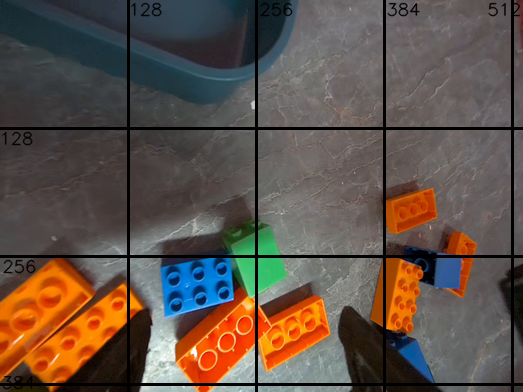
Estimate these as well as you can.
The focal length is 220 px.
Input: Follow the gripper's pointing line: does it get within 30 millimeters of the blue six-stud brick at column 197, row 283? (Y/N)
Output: N
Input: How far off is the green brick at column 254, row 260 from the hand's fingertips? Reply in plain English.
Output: The green brick at column 254, row 260 sits 64 millimeters from the gripper's fingertips.
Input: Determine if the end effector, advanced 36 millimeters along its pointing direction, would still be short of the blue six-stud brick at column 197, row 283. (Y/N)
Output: Y
